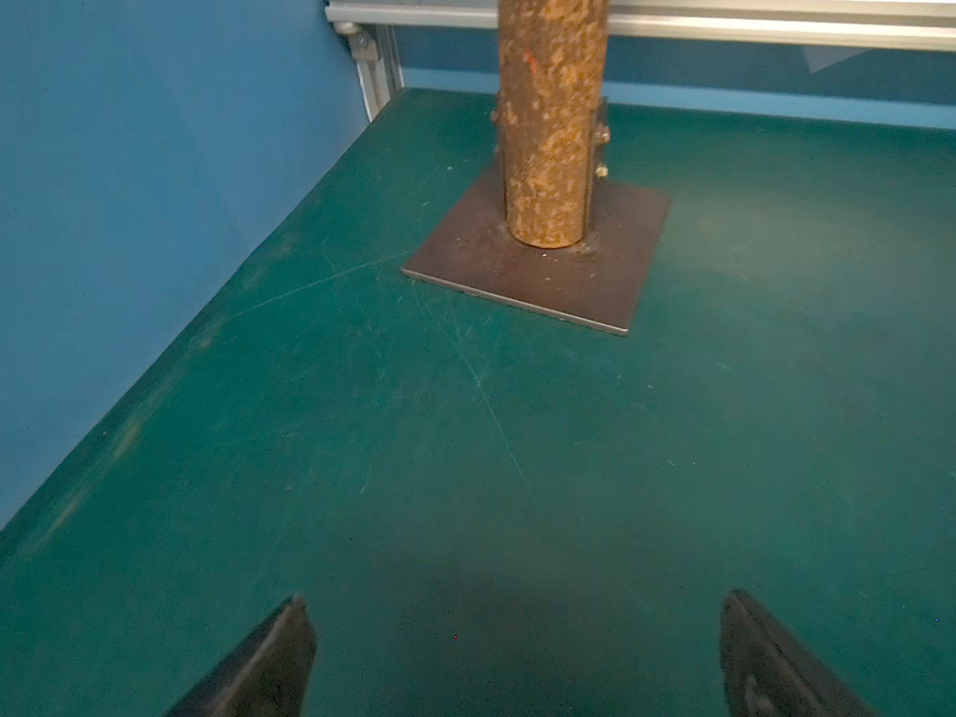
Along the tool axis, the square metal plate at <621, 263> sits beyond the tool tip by 8.3 inches.
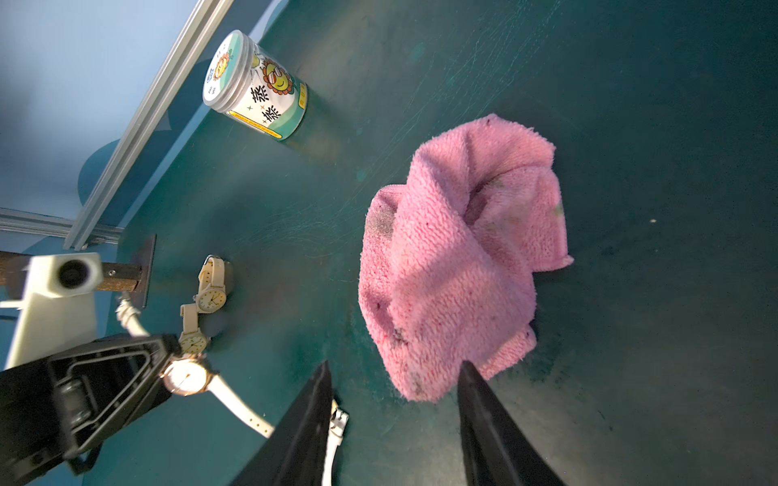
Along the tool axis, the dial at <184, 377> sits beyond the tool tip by 2.6 inches.
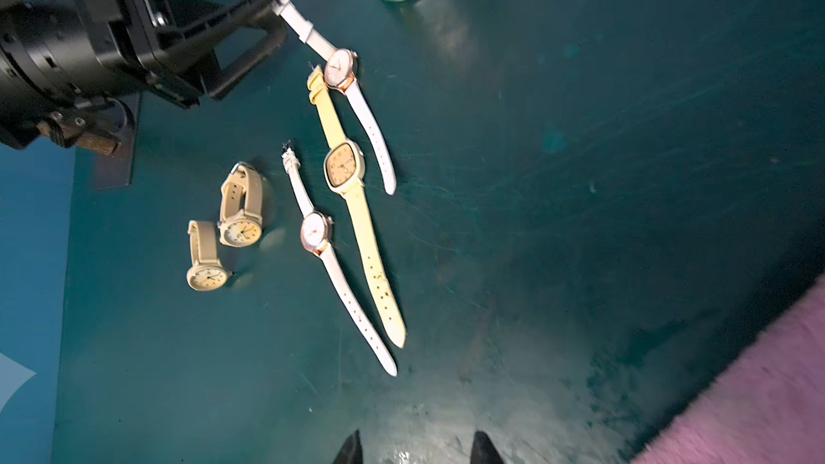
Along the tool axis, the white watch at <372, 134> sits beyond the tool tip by 7.7 inches.
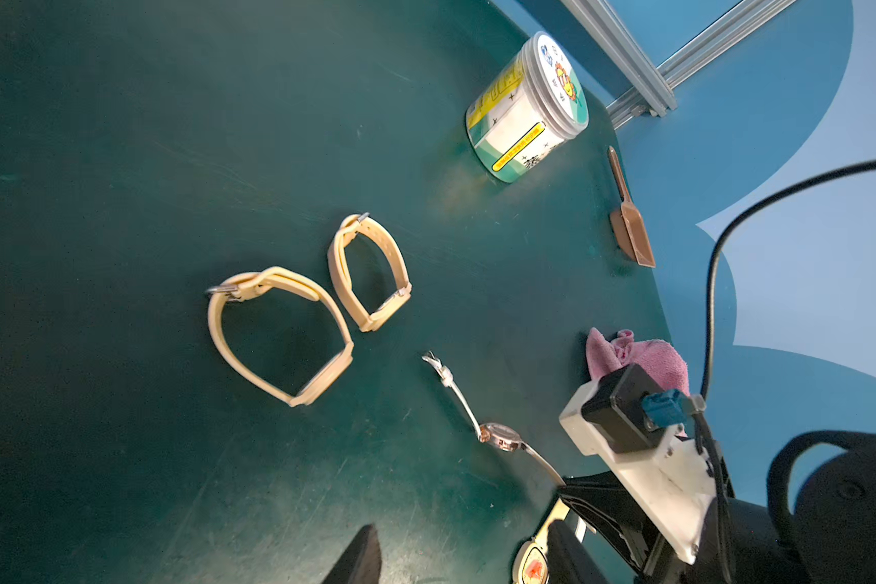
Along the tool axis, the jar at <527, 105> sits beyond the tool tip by 10.7 inches.
